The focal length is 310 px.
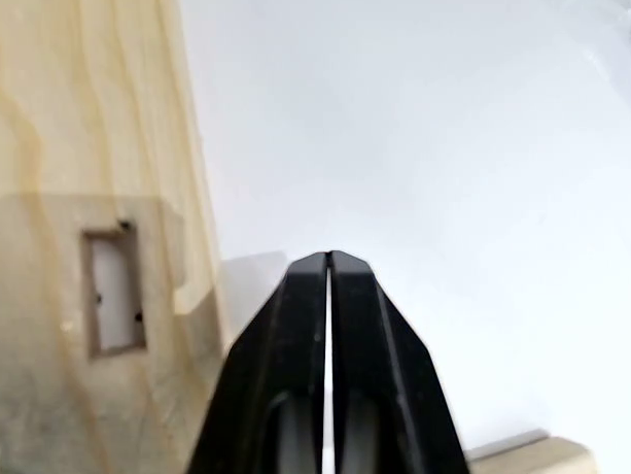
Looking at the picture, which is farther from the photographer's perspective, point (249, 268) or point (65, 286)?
point (249, 268)

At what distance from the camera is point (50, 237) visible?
91 mm

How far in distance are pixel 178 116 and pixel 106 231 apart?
0.170 ft

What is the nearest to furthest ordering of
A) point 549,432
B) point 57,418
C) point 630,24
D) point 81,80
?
point 57,418 → point 81,80 → point 549,432 → point 630,24

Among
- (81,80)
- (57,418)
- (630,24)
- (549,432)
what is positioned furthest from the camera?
(630,24)

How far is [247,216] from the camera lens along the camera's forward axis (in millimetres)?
131

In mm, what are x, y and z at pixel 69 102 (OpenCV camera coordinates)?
(-80, -43, 104)

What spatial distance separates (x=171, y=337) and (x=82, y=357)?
0.073 ft

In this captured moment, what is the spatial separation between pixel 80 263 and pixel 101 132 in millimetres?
43

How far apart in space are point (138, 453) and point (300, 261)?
0.07 metres

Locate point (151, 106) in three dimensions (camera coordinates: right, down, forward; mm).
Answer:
(-57, -46, 113)

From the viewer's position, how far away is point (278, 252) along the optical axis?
0.432 ft

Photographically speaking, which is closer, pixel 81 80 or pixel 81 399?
pixel 81 399

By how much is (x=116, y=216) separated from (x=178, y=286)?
2.9 cm

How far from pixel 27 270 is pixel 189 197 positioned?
0.05 meters

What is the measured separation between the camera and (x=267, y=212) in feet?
0.45

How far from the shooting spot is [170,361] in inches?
3.54

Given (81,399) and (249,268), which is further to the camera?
(249,268)

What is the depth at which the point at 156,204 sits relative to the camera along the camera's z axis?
4.00 inches

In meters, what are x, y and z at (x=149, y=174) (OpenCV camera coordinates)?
(-0.054, -0.020, 0.104)

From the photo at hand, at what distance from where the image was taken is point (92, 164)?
0.10 meters

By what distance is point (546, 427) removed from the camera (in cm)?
14.6

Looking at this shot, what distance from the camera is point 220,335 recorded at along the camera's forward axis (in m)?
0.10
